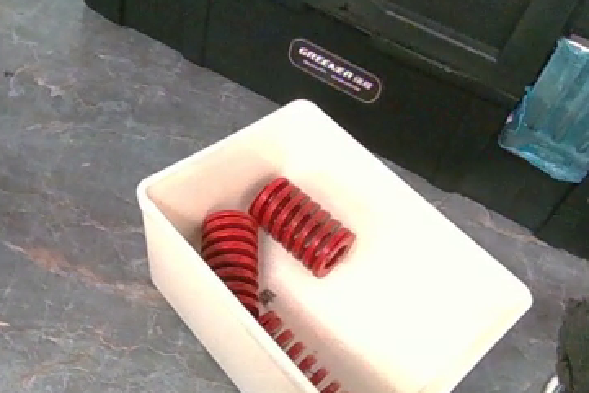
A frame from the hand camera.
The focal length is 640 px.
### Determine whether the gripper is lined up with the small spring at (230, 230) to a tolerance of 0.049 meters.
No.

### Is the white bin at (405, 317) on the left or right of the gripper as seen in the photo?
Right, I think.

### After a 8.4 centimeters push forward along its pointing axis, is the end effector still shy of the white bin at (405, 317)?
Yes.

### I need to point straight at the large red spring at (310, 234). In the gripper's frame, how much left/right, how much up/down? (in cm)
To line the gripper up with the large red spring at (310, 234) in its own frame, it should move 3.4 centimeters to the right and 12.8 centimeters down.

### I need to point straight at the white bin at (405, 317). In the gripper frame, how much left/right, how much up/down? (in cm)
The in-plane displacement from the gripper axis to the white bin at (405, 317) amounts to 8.4 centimeters to the right and 16.6 centimeters down.

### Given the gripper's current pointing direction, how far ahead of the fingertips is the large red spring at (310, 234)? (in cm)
The large red spring at (310, 234) is 19.5 centimeters ahead.

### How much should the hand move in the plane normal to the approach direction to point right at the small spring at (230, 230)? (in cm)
In gripper coordinates, pointing the fingers straight at the small spring at (230, 230) calls for a shift of 0.6 centimeters to the left and 11.8 centimeters down.

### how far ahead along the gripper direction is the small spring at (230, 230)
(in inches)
7.2 inches ahead.

